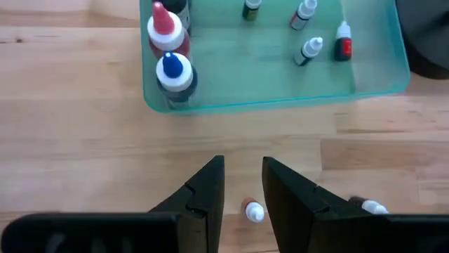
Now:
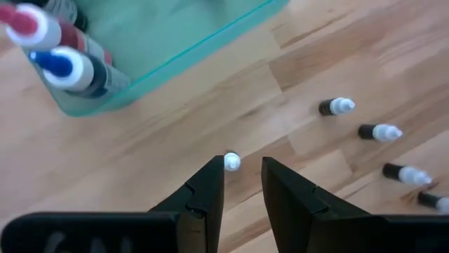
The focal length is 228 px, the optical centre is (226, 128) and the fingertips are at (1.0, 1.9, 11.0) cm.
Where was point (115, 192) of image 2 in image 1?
[132, 187]
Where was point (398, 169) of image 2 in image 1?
out of view
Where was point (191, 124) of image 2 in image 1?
[232, 159]
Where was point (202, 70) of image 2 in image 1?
[263, 119]
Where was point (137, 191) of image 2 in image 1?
[152, 195]
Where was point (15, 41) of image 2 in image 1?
[150, 34]
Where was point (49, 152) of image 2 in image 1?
[99, 122]
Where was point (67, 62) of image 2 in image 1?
[180, 68]
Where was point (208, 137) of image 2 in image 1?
[240, 177]
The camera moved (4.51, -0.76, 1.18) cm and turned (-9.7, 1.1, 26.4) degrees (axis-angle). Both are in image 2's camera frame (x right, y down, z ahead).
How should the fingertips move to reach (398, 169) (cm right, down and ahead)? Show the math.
Match in image 1: out of view, so can't triangulate
Depth by eye ≈ 25.1 cm
Right of the camera ≈ 19.2 cm
Down from the camera ≈ 4.5 cm
From the fingertips = (right, down, depth) − fingertips = (19.2, 4.5, 25.1) − (1.0, 1.9, 11.0) = (18.2, 2.6, 14.1) cm
Would closing now pinch that exact spot? no
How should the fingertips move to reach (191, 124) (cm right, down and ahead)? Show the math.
Match in image 1: (232, 159)
Lens distortion: small
With the camera's turn undone = (232, 159) rotated by (9.7, -1.1, -26.4) degrees = (232, 117)
Parallax in x = 232 − 191 = 41 px
Pixels from centre = 232 − 226 = 6 px
Depth = (focal length × move right − pixels from centre × move ahead) / parallax = (228 × 4.51 − 6 × 1.18) / 41 = (1028.28 − 7.08) / 41 = 1021.2 / 41 = 24.9 cm
Right of the camera = (x − centre x) × depth / focal length = (191 − 226) × 24.9 / 228 = -3.8 cm
Down from the camera = (y − centre y) × depth / focal length = (124 − 128) × 24.9 / 228 = -0.4 cm
From the fingertips = (right, down, depth) − fingertips = (-3.8, -0.4, 24.9) − (1.0, 1.9, 11.0) = (-4.8, -2.3, 13.9) cm
Would closing now pinch that exact spot? no
